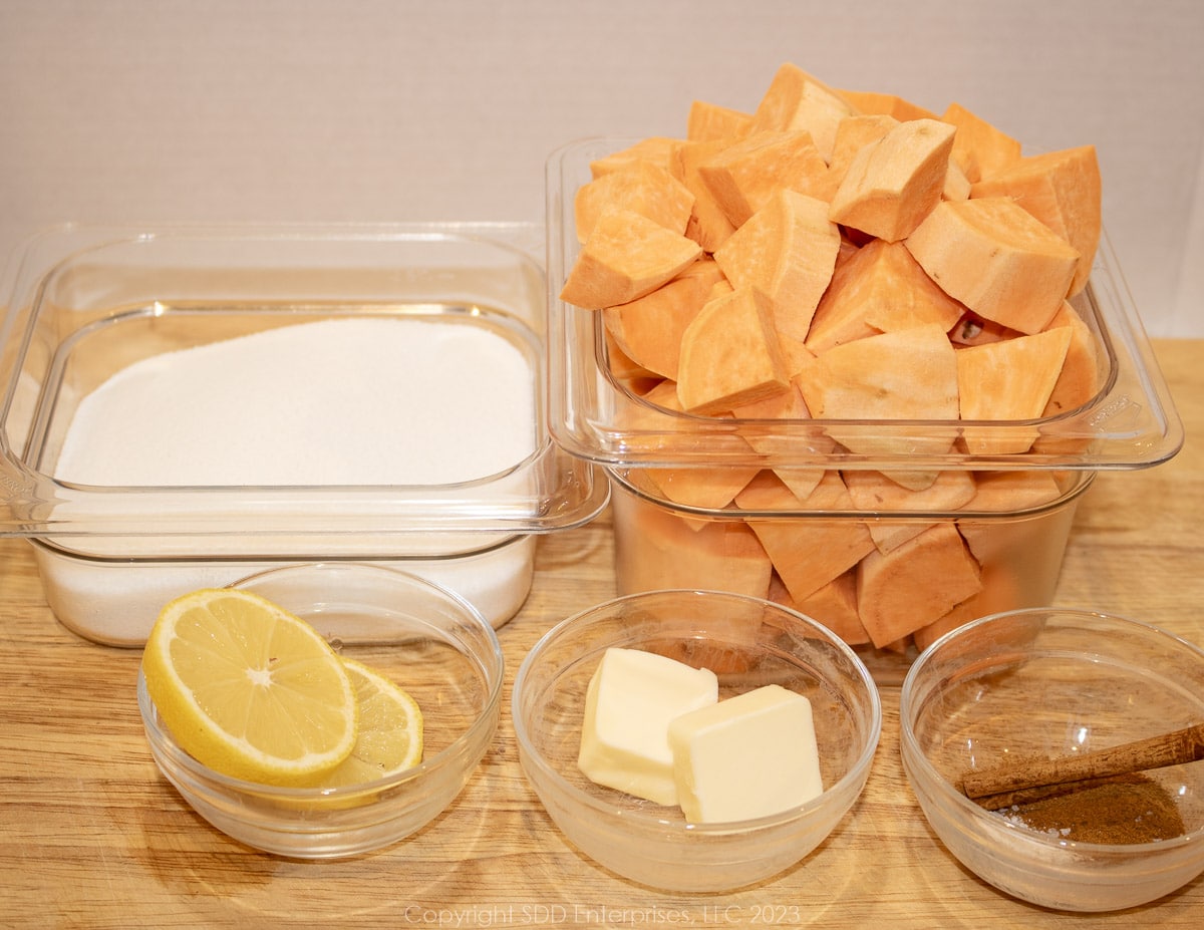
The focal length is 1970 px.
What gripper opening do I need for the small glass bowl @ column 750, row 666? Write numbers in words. Ten centimetres
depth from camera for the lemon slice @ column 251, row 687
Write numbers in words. Fifty-one centimetres
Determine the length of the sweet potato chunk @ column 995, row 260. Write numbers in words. Four centimetres
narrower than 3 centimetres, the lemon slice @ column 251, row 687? No
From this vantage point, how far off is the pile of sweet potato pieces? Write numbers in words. Fifty-two centimetres
